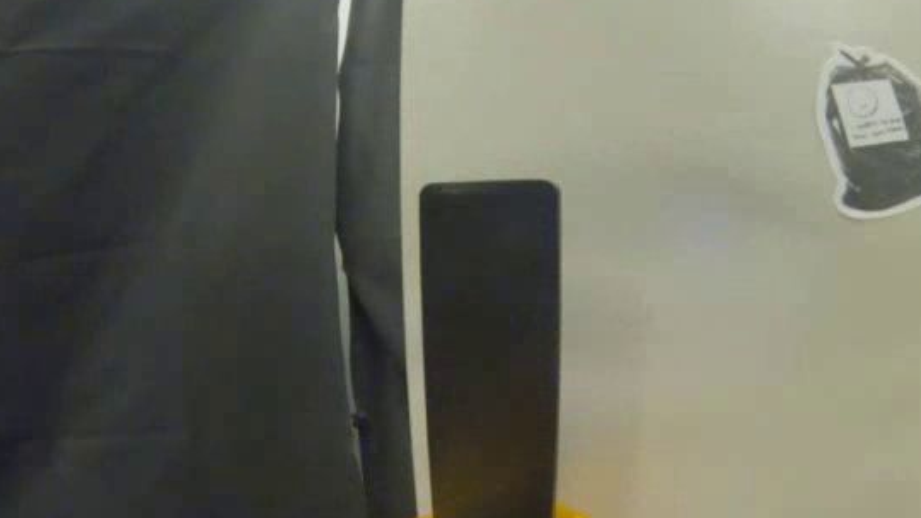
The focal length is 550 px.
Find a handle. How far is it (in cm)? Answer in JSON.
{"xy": [492, 392], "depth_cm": 11.0}
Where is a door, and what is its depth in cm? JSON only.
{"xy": [807, 273], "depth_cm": 11.6}
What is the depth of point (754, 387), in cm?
12.4
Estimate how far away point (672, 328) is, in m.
0.131
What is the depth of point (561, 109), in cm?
13.3
